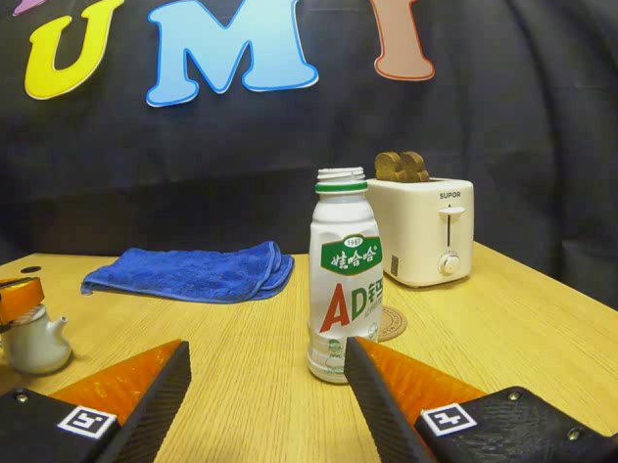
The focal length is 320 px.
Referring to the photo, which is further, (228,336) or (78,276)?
(78,276)

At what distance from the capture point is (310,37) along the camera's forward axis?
21.14 inches

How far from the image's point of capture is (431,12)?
1.773ft

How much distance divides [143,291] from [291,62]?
0.561 metres

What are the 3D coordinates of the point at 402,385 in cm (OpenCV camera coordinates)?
(3.8, 6.8, 10.4)

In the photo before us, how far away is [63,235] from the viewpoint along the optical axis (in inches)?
24.04

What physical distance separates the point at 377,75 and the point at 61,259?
35.38 inches

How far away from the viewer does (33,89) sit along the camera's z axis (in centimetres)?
48.5

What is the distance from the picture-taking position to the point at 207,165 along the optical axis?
58.9cm

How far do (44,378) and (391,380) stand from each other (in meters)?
0.327

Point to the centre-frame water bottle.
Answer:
(345, 281)

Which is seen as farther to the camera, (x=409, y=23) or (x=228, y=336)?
(x=409, y=23)

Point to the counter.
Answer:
(264, 438)

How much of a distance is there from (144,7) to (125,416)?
2.772ft

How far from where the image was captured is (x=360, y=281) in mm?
224

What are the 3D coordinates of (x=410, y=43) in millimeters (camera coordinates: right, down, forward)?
(249, -469, 558)

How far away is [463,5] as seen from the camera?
525 millimetres

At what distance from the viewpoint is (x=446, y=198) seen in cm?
39.6
